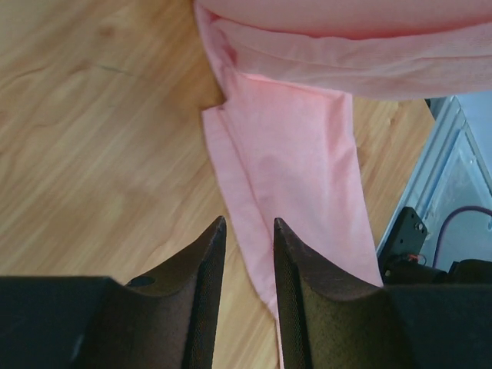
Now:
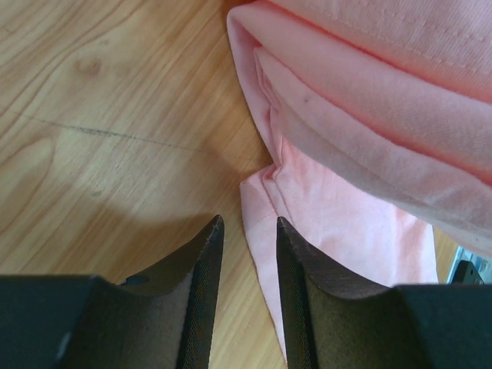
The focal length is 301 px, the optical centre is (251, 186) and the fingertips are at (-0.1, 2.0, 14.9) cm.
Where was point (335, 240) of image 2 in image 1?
[273, 158]
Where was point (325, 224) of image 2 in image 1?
[264, 144]
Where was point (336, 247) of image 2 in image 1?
[273, 166]
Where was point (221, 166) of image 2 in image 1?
[189, 99]
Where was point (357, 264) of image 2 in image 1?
[292, 183]
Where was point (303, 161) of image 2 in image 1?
[244, 96]
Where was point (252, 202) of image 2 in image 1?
[211, 126]
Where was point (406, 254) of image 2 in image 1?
[336, 181]
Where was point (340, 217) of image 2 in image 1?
[277, 140]
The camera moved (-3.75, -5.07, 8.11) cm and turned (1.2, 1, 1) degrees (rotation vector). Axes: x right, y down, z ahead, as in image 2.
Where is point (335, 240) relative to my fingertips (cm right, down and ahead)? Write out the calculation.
Same point in image 1: (273, 158)
Lens distortion: small
Corrected for the turn = (273, 158) rotated by (-1.2, -1, -1) degrees = (267, 164)
Parallax in y = 164 − 240 = -76 px
Pixels from centre = 164 − 186 = -22 px
Depth = (focal length × move down − pixels from centre × move ahead) / parallax = (301 × (-5.07) − (-22) × 8.11) / (-76) = (-1526.07 − (-178.42)) / (-76) = -1347.65 / (-76) = 17.7 cm
Right of the camera = (x − centre x) × depth / focal length = (335 − 251) × 17.7 / 301 = 4.9 cm
Down from the camera = (y − centre y) × depth / focal length = (240 − 186) × 17.7 / 301 = 3.2 cm
From the fingertips = (right, down, depth) − fingertips = (4.9, 3.2, 17.7) − (-0.1, 2.0, 14.9) = (5.0, 1.2, 2.8) cm
Between the fingers? no
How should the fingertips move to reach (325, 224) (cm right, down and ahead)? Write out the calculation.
Same point in image 1: (264, 144)
Lens distortion: small
Corrected for the turn = (264, 144) rotated by (-1.2, -1, -1) degrees = (258, 150)
Parallax in y = 150 − 224 = -74 px
Pixels from centre = 150 − 186 = -36 px
Depth = (focal length × move down − pixels from centre × move ahead) / parallax = (301 × (-5.07) − (-36) × 8.11) / (-74) = (-1526.07 − (-291.96)) / (-74) = -1234.11 / (-74) = 16.7 cm
Right of the camera = (x − centre x) × depth / focal length = (325 − 251) × 16.7 / 301 = 4.1 cm
Down from the camera = (y − centre y) × depth / focal length = (224 − 186) × 16.7 / 301 = 2.1 cm
From the fingertips = (right, down, depth) − fingertips = (4.1, 2.1, 16.7) − (-0.1, 2.0, 14.9) = (4.2, 0.1, 1.8) cm
Between the fingers? maybe
